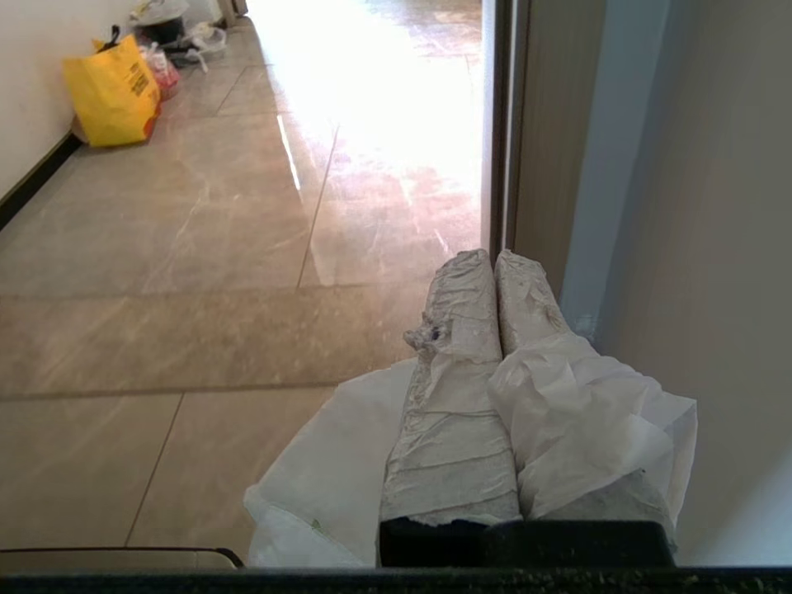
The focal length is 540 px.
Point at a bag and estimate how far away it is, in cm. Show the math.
Location: (115, 96)
Endpoints: (73, 105), (153, 79)
Size in the image = sqrt((153 - 73)^2 + (105 - 79)^2) = 84 px
Actual size: about 23.5 cm
Depth = focal length * actual size / size in the image = 540 * 23.5 / 84 = 151.1 cm
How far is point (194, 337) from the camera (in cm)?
101.3
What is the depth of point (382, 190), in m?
1.350
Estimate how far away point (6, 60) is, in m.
1.353
